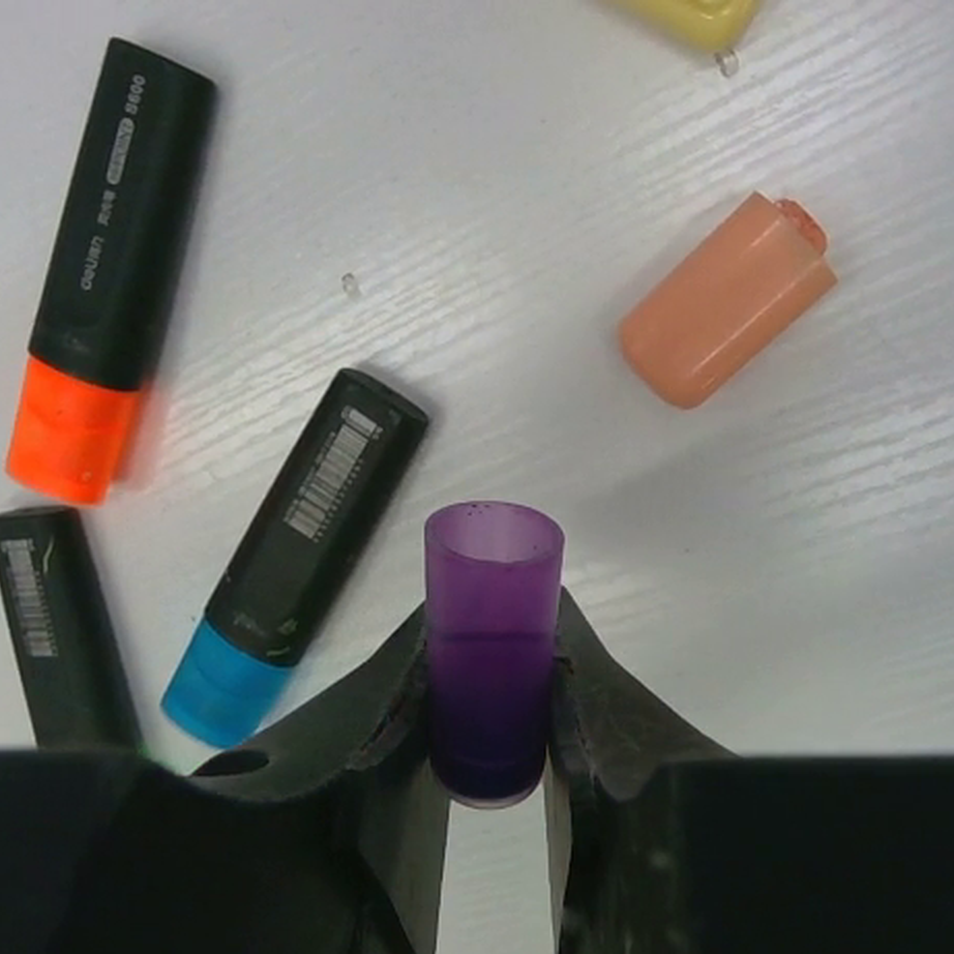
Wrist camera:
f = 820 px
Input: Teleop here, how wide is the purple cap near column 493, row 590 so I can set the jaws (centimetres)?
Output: 1.6 cm.
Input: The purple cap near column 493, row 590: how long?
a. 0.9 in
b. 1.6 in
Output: b
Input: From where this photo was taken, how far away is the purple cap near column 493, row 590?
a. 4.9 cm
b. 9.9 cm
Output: b
